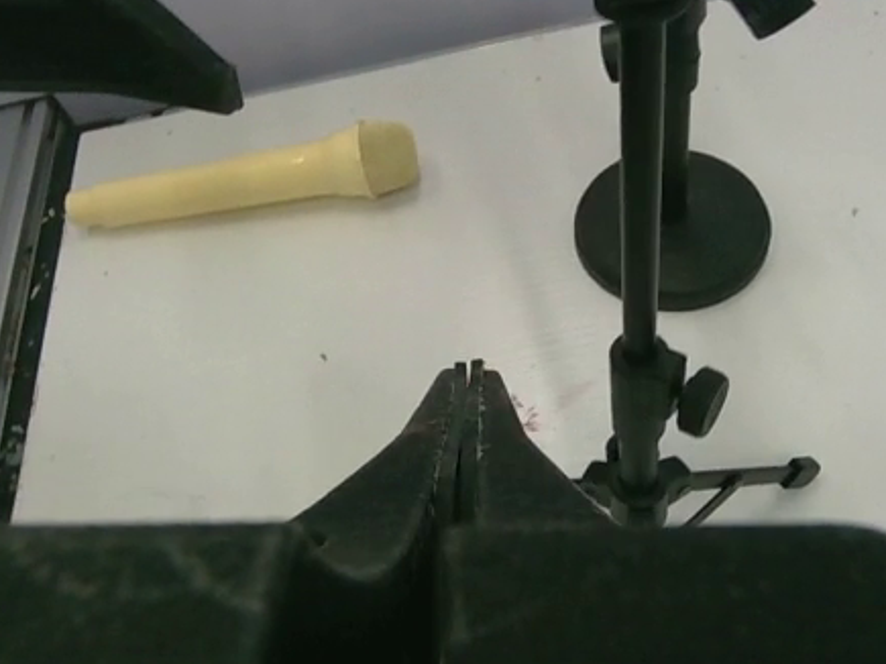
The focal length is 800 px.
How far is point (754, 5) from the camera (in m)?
0.316
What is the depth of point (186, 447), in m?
0.438
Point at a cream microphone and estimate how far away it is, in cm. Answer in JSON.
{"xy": [255, 178], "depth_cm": 51.0}
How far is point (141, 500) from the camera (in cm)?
42.3
